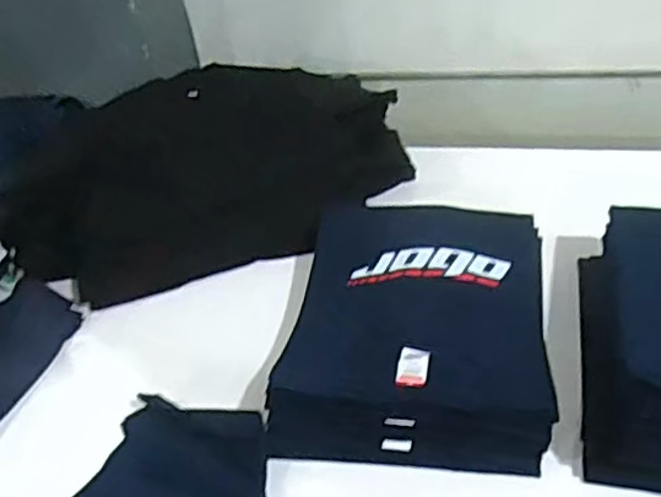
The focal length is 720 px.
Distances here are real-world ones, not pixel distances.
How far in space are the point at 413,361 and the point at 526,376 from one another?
0.124 meters

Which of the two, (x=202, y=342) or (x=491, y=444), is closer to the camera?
(x=491, y=444)

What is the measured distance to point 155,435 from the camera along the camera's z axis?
31.65 inches

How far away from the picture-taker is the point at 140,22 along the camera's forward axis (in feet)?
3.848

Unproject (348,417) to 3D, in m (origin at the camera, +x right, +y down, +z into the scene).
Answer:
(0.020, 0.183, 0.770)

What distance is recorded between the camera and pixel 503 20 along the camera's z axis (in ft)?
4.265

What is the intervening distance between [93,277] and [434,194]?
511mm

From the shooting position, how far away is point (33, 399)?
89.6cm

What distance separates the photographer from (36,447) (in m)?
0.835

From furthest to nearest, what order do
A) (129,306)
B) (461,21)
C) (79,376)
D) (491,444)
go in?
(461,21) > (129,306) > (79,376) > (491,444)

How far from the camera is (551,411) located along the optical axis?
2.419 feet

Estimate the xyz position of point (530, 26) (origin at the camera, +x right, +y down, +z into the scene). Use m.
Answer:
(0.358, -0.396, 1.303)

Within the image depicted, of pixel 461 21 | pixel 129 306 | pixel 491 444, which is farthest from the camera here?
pixel 461 21

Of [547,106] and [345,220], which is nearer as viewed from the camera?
[345,220]

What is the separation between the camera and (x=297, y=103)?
110.3cm

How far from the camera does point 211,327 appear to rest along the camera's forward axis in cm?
99.7

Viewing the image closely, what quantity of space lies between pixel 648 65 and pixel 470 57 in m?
0.323

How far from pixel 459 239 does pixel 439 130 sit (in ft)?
1.678

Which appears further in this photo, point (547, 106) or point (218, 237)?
point (547, 106)

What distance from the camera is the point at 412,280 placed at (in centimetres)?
88.1

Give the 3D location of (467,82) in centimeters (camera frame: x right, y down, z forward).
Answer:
(25.4, -30.5, 134.2)

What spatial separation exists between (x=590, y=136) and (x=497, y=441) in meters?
0.813

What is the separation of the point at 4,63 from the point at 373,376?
92.9cm
